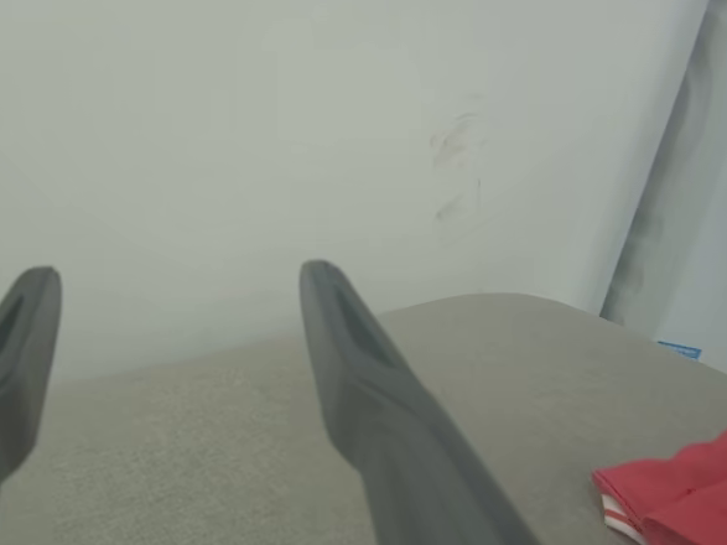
Could you check if the point at (140,16) is closer to the camera than 90 centimeters? Answer yes or no.
yes
Please report the distance between the lens and the point at (444,144). (Unit: cm) Tell me briefly.
77.7 centimeters from the camera.
How far does the camera sit from the point at (720,60)? (Unit: cm) Tell me briefly.
It's 104.2 centimeters away.
How far does the camera sit from the point at (551,455)? (Unit: cm) Tell me briefly.
Approximately 39.2 centimeters.
What depth would a depth sensor at the camera report for the point at (160,34)? (Unit: cm) Tell me briefly.
About 47.9 centimeters.
